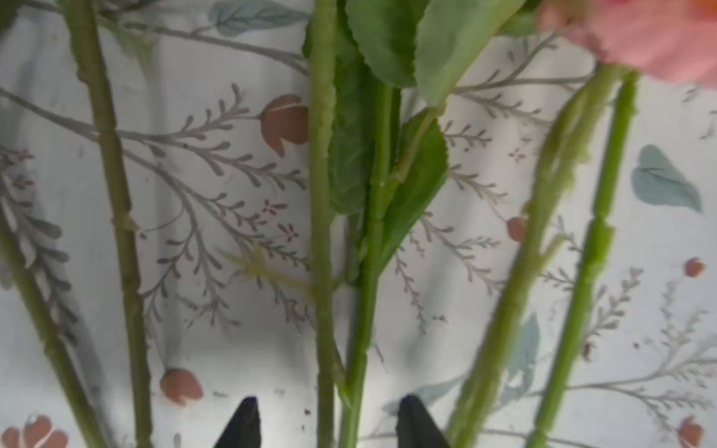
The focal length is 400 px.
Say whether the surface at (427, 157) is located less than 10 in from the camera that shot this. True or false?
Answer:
True.
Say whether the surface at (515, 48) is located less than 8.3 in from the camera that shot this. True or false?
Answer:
True.
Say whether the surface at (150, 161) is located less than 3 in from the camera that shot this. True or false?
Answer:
False.
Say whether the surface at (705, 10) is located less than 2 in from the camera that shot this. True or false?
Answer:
False.
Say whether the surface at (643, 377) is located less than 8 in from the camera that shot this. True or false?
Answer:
True.
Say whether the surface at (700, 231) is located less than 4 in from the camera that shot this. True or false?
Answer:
False.
